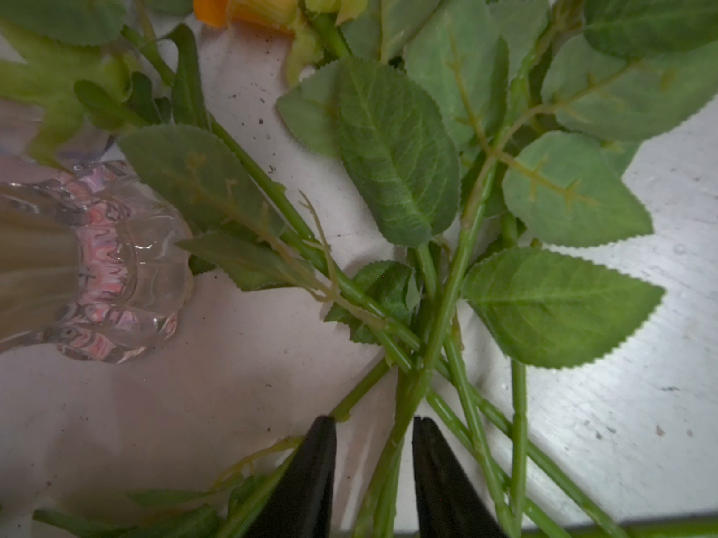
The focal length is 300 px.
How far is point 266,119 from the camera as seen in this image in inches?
5.24

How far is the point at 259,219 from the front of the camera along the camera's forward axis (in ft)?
0.327

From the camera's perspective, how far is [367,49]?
105 mm

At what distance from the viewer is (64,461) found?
16.7 cm

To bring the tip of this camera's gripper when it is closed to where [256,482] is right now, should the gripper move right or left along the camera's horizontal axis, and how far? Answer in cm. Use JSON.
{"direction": "left", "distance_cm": 4.9}

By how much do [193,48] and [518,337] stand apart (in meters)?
0.167

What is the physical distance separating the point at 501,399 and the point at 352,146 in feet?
0.347

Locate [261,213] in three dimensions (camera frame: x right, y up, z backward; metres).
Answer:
(-0.032, 0.017, -0.100)

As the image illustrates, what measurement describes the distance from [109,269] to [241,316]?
0.173 ft

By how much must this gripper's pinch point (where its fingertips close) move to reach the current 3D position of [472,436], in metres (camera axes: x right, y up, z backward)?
(0.039, -0.011, -0.018)

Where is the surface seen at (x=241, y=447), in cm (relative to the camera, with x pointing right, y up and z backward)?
(-5.5, -7.8, -14.4)

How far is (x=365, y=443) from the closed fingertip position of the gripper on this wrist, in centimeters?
4.1

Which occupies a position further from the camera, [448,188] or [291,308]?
[291,308]

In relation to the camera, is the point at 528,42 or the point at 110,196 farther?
the point at 110,196

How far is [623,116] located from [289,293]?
131 mm

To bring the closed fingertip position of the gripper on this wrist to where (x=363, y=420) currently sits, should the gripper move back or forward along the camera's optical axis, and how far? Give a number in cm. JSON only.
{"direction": "forward", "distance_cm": 3.5}

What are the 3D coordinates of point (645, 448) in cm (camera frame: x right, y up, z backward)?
(10.6, -6.2, -10.7)

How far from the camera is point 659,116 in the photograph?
0.083 meters

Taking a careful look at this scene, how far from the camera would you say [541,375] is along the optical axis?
11.4 centimetres

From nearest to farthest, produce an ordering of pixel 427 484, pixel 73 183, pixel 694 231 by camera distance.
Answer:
pixel 427 484
pixel 694 231
pixel 73 183

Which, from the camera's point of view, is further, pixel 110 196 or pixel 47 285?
pixel 110 196

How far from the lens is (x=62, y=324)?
0.401ft

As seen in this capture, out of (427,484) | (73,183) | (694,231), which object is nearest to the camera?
(427,484)

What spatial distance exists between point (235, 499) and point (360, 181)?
0.138 m

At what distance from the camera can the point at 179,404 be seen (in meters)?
0.151

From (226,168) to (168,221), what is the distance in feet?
0.187

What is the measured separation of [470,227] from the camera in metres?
0.096
